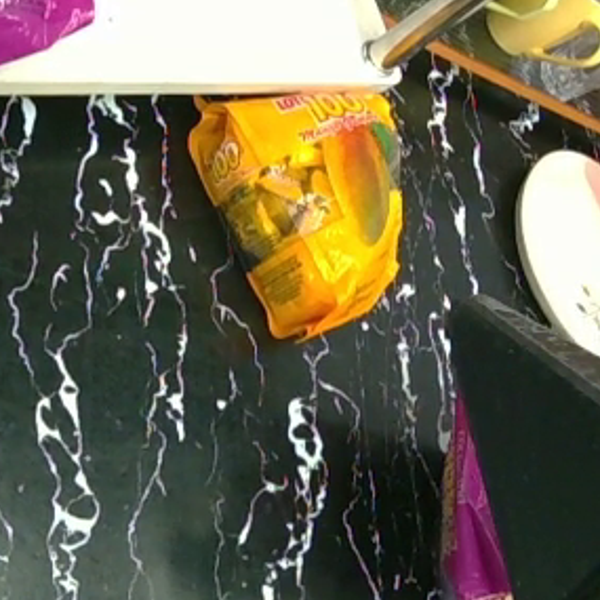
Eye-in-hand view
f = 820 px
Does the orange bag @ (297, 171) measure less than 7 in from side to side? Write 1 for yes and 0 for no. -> 1
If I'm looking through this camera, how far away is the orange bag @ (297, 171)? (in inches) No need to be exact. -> Roughly 20 in.
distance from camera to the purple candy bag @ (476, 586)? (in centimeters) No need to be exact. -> 45 cm, roughly.
